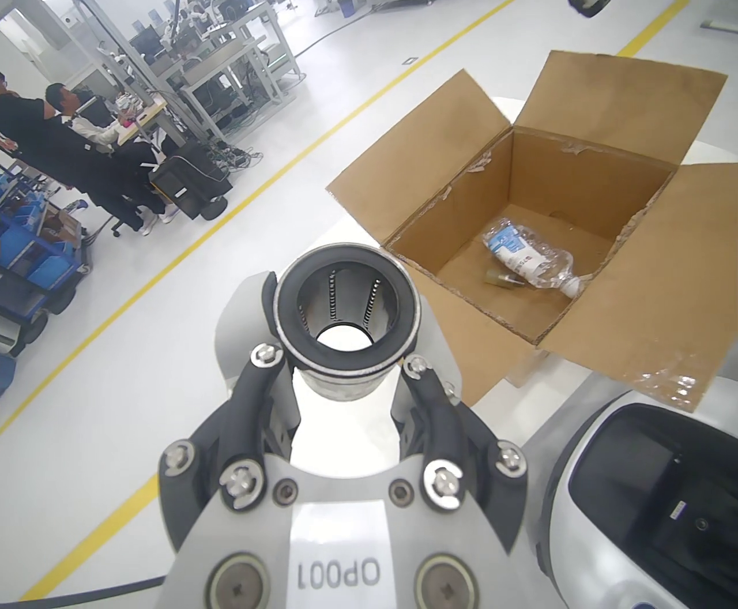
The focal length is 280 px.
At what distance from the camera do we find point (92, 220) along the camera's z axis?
356.5cm

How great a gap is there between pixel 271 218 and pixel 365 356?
2.093 m

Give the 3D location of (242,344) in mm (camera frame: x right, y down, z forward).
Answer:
(-37, 15, 94)

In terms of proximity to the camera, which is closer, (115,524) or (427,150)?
(427,150)

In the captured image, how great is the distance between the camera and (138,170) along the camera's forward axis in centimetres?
243.7

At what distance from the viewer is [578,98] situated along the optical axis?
366 mm

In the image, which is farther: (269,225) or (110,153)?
(110,153)

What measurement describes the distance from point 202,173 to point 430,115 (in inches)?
98.99

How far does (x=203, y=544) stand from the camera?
4.9cm

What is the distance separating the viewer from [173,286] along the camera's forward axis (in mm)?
2017

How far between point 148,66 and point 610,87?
4.170m

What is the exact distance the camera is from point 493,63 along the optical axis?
6.795 feet

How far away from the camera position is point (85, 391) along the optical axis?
174.0 centimetres

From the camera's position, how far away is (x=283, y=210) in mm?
2007

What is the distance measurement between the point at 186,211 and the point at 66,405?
172.4 cm

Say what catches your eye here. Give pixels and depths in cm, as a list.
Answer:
- metal sleeve (338, 379): 9.0 cm

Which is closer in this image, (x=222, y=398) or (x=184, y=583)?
(x=184, y=583)

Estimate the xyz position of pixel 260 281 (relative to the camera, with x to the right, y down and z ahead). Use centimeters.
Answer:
(-3.5, -0.7, 10.6)
